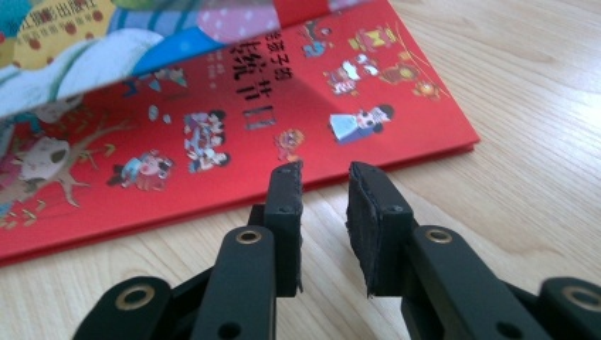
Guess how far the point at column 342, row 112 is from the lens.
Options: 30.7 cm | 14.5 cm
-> 14.5 cm
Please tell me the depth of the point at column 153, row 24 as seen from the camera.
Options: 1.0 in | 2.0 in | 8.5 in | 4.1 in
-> 4.1 in
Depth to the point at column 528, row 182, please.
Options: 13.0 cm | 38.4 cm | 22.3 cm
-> 13.0 cm
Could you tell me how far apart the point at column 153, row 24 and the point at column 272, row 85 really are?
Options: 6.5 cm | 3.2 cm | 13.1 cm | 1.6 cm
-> 6.5 cm
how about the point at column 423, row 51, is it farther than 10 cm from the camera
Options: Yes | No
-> Yes
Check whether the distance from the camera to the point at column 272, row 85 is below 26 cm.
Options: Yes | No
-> Yes
